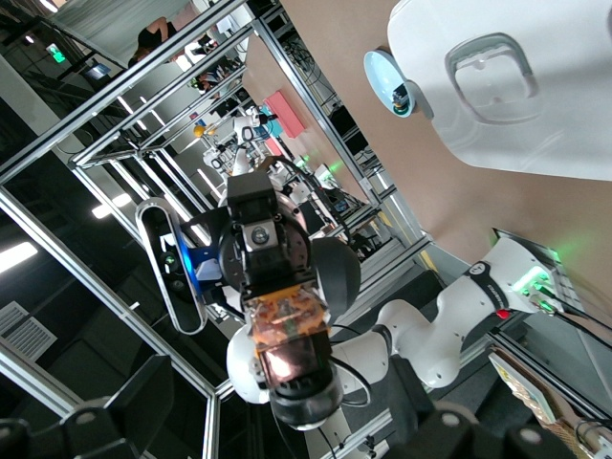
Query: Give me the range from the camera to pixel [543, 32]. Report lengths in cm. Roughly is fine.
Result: Its depth is about 29 centimetres.
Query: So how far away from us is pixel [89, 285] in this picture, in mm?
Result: About 1340 millimetres.
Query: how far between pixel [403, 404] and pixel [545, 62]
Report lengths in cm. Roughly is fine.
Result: Estimated: 31 centimetres.
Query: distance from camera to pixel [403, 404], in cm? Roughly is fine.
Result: Pixel [403, 404] sits about 13 centimetres away.
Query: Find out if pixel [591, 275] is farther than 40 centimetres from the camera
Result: Yes.
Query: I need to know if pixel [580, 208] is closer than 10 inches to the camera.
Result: No.
